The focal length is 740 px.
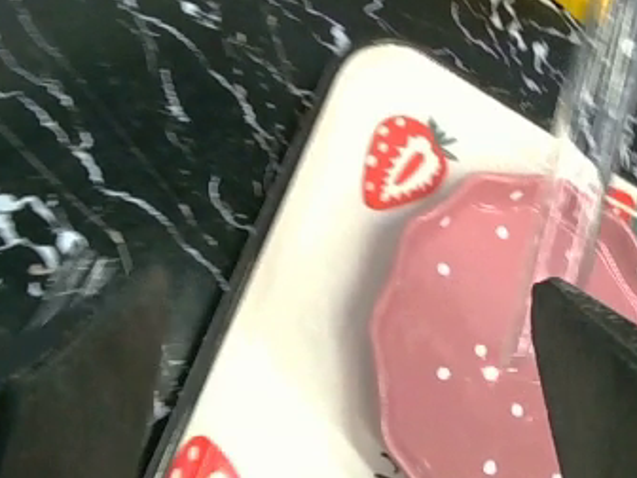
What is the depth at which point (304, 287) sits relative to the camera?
1.154 feet

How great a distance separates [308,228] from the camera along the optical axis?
358mm

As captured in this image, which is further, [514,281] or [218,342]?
[514,281]

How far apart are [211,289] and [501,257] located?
0.503 ft

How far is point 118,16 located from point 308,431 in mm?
213

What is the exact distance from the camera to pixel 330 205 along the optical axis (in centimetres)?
36.6

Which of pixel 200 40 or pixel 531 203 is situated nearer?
pixel 200 40

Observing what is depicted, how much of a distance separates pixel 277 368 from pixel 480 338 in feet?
0.347

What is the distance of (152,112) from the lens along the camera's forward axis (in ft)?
1.142

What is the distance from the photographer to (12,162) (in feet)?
1.049

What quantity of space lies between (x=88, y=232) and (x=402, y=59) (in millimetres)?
183

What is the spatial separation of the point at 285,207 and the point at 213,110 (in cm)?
6.1

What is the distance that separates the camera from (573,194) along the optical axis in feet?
0.649

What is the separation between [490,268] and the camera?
15.12 inches

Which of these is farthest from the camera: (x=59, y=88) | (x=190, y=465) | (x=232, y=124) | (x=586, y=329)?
(x=232, y=124)

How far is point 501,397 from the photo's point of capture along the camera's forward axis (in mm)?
369

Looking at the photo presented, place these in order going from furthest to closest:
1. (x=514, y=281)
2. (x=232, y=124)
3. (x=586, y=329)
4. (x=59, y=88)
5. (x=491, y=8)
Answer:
(x=491, y=8)
(x=514, y=281)
(x=232, y=124)
(x=59, y=88)
(x=586, y=329)

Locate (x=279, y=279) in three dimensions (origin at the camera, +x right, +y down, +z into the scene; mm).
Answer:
(-18, 19, 346)

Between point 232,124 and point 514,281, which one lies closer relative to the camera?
point 232,124

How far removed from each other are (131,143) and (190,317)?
0.276ft

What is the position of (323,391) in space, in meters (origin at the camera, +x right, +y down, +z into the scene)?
(0.003, 0.070, 0.345)

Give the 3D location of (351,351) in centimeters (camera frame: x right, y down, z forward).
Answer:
(1.6, 5.3, 35.5)

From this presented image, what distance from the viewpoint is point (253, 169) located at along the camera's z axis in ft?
1.184
